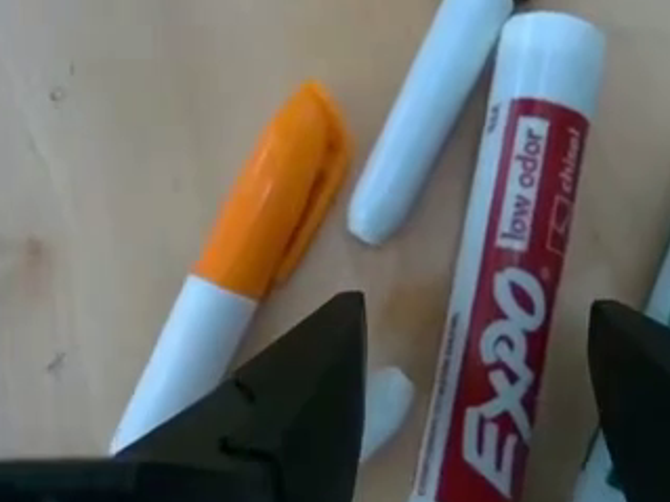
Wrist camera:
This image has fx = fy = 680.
**Question:** How far does the spot at (x=229, y=238) lie from the point of view of this shot?
a. 17.0 inches
b. 4.5 inches
c. 8.8 inches
**Answer:** b

**Question:** In this picture, how far from the camera is the spot at (x=469, y=318)?
a. 4.1 inches
b. 2.5 inches
**Answer:** a

**Question:** Need depth of the spot at (x=179, y=341) from the camera.
a. 4.5 inches
b. 6.6 inches
**Answer:** a

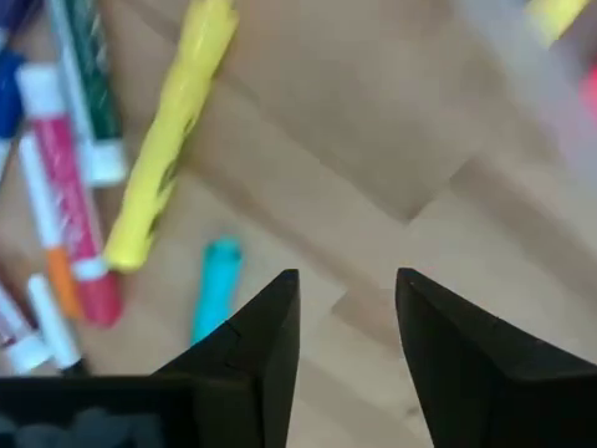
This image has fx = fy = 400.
**Question:** How far does the spot at (x=286, y=172) lie from the point of view of this shot?
a. 7.1 inches
b. 3.3 inches
c. 15.2 inches
**Answer:** a

**Question:** In this picture, how far from the camera is the spot at (x=45, y=138)?
a. 9.5 inches
b. 6.8 inches
c. 4.8 inches
d. 3.4 inches
**Answer:** b

**Question:** Need depth of the spot at (x=256, y=263) from the camera.
a. 4.4 inches
b. 7.8 inches
**Answer:** b

